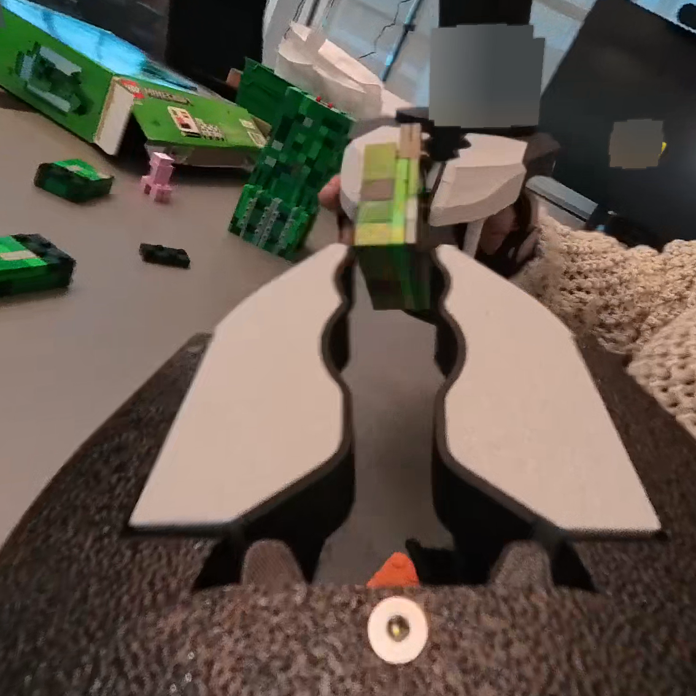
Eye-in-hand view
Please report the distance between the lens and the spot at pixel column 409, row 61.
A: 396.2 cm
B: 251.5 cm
A: 396.2 cm

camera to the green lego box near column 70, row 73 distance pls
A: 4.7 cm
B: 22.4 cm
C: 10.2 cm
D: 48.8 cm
D: 48.8 cm

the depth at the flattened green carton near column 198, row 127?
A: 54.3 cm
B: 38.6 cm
A: 54.3 cm

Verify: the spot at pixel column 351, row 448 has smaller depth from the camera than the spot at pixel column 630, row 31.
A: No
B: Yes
B: Yes

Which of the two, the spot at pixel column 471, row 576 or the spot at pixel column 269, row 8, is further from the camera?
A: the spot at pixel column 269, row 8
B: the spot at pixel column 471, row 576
A: the spot at pixel column 269, row 8

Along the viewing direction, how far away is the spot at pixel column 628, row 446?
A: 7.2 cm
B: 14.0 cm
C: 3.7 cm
A: 7.2 cm

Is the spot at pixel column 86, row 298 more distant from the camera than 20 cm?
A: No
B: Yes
B: Yes

